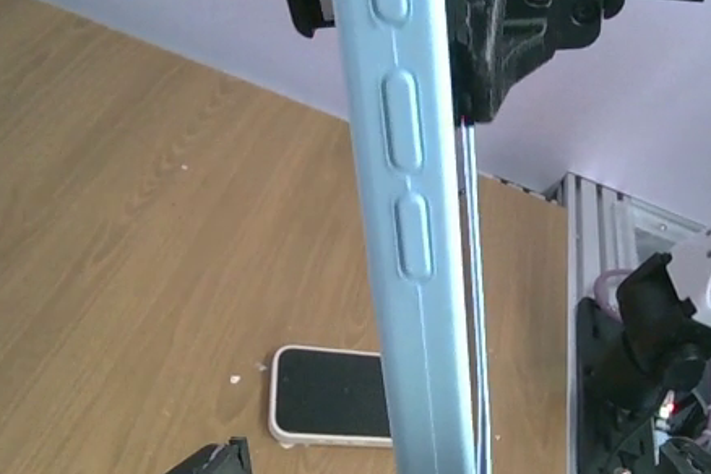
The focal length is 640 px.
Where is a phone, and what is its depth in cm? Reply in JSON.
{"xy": [327, 400], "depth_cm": 46.8}
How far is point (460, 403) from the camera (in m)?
0.089
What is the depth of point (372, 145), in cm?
7.3
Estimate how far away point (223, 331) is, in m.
0.487
